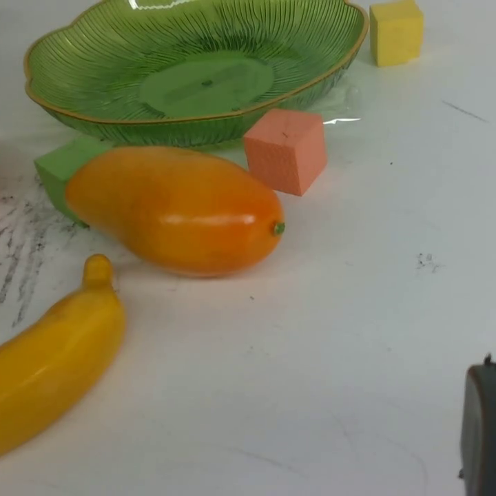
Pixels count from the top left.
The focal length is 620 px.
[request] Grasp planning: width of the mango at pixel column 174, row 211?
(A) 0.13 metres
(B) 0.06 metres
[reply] (B)
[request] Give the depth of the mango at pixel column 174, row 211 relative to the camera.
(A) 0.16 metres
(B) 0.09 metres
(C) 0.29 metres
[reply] (C)
